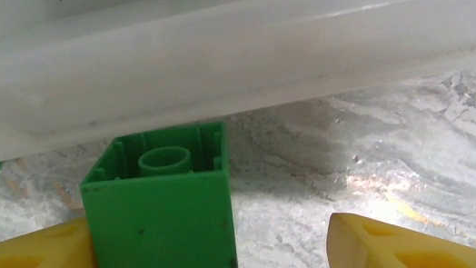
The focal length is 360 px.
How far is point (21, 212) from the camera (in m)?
0.112
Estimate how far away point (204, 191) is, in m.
0.073
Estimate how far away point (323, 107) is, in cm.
10.2
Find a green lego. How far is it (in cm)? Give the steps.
Location: (157, 195)
Endpoints: (91, 231), (232, 218)
Size in pixels = √((232 − 91)² + (231 − 218)²) = 142 px
Physical size ≈ 3.1 cm
Depth = focal length × physical size / size in pixels = 360 × 3.1 / 142 = 7.9 cm
